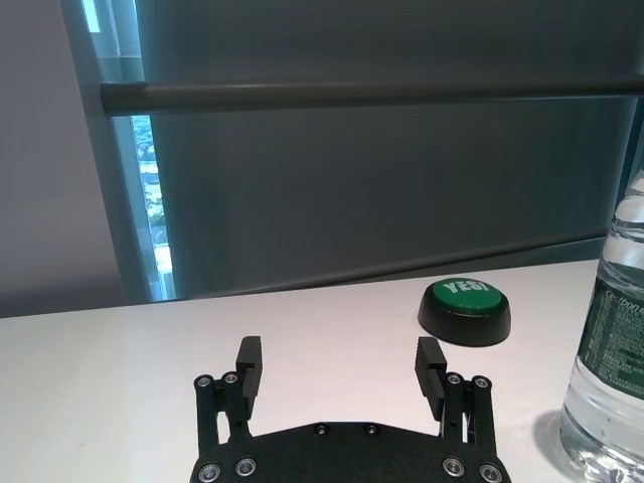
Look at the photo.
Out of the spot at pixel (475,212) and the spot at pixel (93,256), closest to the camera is the spot at pixel (93,256).
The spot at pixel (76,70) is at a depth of 16.0 inches.
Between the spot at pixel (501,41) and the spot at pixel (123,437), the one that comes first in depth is the spot at pixel (123,437).
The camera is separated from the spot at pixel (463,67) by 31.8 inches.
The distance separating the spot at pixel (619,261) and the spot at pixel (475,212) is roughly 27.0 inches.
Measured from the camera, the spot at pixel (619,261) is 7.8 inches away.
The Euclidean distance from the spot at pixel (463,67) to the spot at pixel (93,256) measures 29.9 inches.
